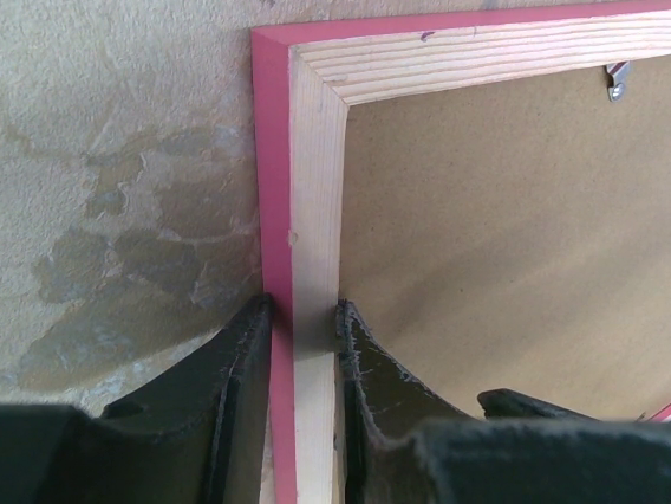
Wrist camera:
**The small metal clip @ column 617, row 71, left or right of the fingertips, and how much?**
10.2 cm to the right.

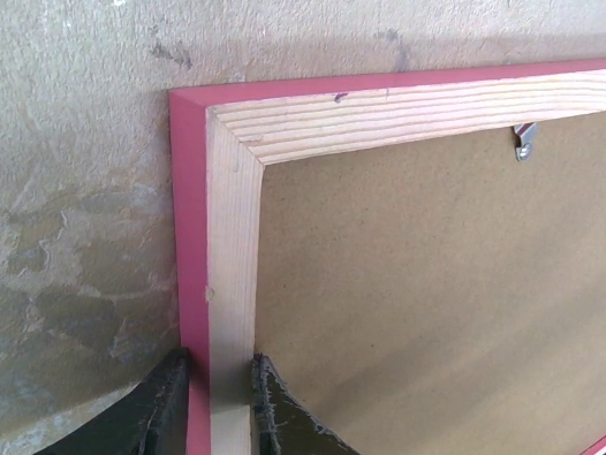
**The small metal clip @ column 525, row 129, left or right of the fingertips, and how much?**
10.1 cm to the right.

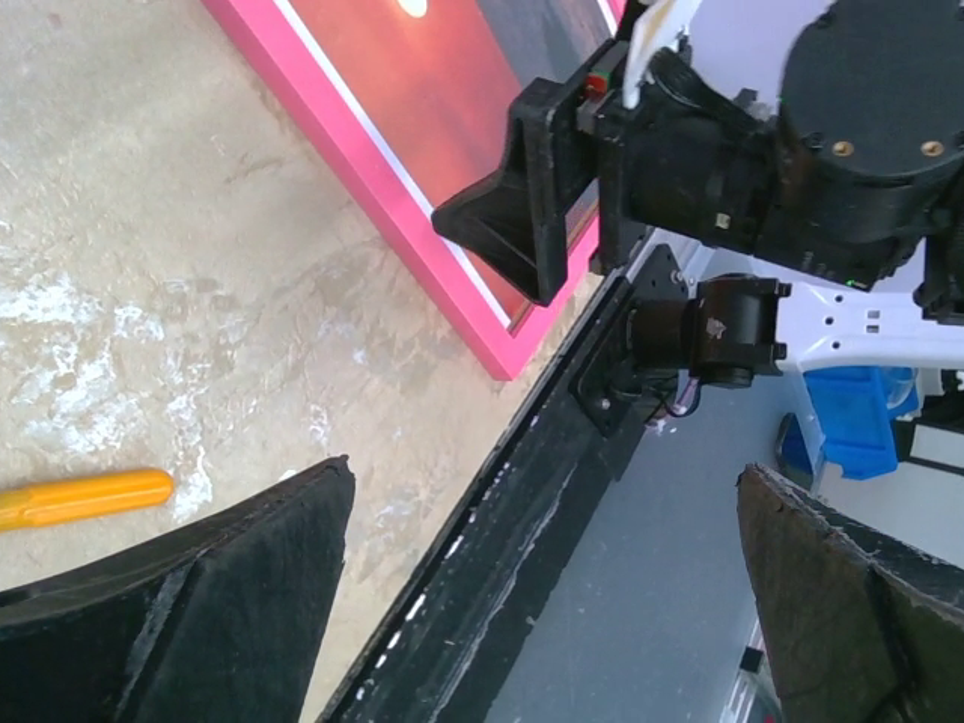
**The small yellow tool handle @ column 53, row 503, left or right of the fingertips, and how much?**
19.7 cm to the left.

